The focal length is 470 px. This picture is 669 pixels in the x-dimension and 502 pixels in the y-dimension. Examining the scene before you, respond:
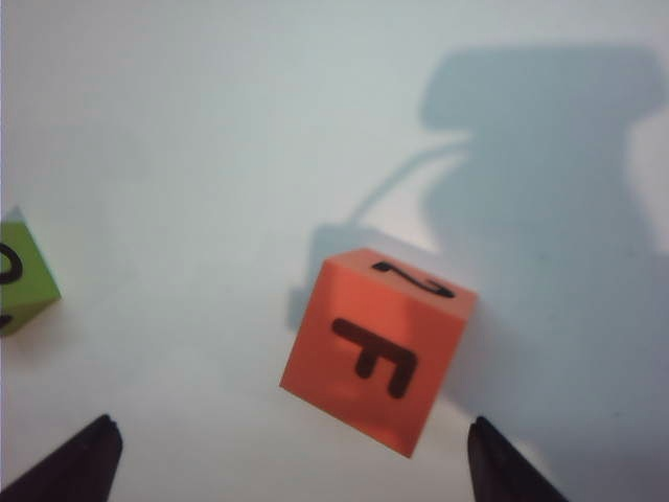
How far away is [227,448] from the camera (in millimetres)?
242

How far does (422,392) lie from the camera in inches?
5.93

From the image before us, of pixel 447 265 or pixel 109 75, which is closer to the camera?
pixel 447 265

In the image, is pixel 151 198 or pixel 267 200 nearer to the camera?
pixel 267 200

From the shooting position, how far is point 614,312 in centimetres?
17.8

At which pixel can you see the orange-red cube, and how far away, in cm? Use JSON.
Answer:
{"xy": [377, 351], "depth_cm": 15.5}

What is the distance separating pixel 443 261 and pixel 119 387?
191 mm

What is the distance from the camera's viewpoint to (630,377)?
0.583ft

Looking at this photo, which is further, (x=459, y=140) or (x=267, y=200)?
(x=267, y=200)

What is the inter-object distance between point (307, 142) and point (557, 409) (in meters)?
0.151

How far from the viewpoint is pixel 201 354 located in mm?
243

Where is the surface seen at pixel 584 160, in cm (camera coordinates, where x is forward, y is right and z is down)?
(17.7, 9.1, -3.3)

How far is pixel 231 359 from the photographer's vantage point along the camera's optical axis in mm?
237

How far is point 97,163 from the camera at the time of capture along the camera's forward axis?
0.840 feet

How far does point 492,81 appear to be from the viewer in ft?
0.611

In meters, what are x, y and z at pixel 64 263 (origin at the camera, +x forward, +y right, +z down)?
(0.270, -0.156, 0.008)

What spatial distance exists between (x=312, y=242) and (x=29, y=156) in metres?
0.181

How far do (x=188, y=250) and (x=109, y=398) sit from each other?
0.101m
